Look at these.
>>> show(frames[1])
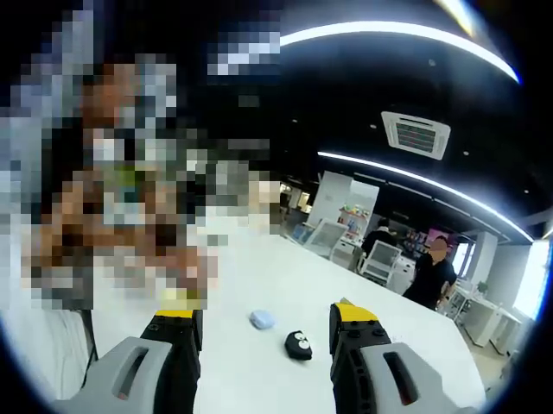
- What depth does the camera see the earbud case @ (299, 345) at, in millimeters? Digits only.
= 276
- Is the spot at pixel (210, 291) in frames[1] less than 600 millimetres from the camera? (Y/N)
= Y
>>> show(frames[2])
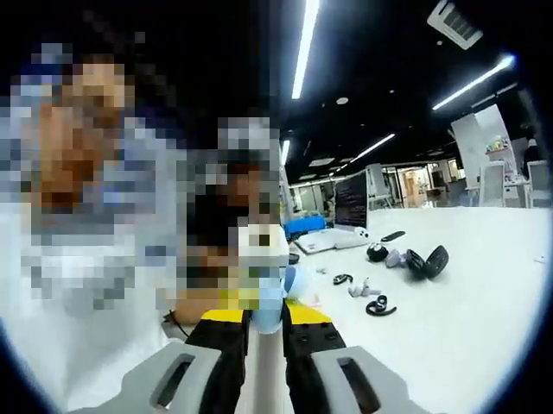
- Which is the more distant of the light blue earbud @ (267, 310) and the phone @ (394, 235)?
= phone
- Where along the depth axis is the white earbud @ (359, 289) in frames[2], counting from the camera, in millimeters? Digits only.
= 281
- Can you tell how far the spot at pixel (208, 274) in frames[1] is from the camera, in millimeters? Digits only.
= 489
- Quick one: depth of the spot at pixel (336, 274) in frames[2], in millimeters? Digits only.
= 388
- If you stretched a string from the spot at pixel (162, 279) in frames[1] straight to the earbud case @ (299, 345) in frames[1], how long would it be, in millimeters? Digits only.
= 336
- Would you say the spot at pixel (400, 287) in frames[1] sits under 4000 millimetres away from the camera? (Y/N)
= Y
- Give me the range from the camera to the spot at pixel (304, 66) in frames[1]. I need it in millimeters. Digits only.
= 1585
